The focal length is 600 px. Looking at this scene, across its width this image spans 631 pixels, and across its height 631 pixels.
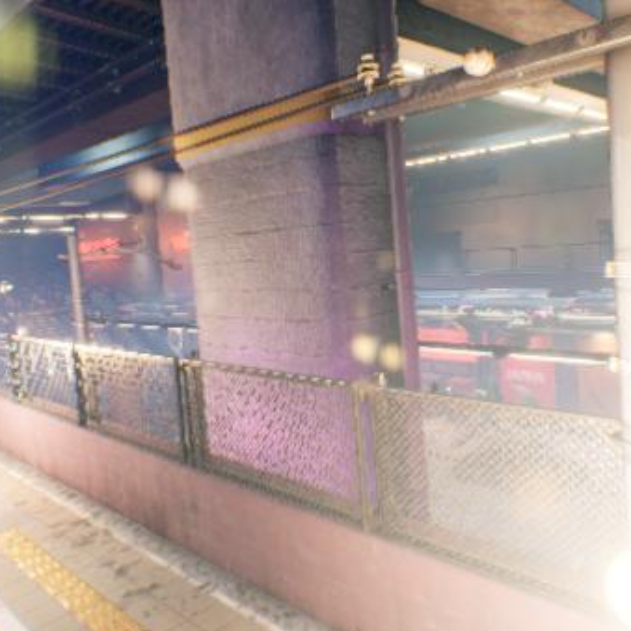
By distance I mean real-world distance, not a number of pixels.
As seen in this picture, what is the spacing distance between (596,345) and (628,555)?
2594 cm

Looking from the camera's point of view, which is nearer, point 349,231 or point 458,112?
point 349,231

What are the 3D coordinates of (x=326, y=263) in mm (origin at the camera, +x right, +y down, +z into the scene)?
(119, -636, 7033)

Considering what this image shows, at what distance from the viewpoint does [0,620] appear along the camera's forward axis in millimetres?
5774

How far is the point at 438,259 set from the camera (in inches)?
2232

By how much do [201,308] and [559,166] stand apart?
43856 millimetres

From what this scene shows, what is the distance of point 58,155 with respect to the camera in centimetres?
2390

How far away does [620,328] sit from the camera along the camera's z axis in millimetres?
2711

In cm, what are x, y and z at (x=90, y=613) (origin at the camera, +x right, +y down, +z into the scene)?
(-218, 285, 581)

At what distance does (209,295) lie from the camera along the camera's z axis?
8.63 m

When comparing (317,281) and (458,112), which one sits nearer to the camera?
(317,281)

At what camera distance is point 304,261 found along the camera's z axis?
7.22 metres

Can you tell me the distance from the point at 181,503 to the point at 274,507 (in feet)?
5.37

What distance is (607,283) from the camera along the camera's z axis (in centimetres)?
2538

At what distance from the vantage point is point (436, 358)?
103 feet

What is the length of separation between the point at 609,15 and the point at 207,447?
16.8 feet

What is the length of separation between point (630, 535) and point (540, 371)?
26473 millimetres

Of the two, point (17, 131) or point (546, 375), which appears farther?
point (546, 375)

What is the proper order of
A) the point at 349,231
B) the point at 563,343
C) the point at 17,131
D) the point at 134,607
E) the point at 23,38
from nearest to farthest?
1. the point at 134,607
2. the point at 349,231
3. the point at 23,38
4. the point at 17,131
5. the point at 563,343

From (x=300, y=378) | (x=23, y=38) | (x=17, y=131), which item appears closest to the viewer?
(x=300, y=378)

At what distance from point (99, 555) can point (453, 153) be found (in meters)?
32.1

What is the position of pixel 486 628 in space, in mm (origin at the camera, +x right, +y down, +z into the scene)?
(1155, 2116, 4255)

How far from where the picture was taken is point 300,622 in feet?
17.9
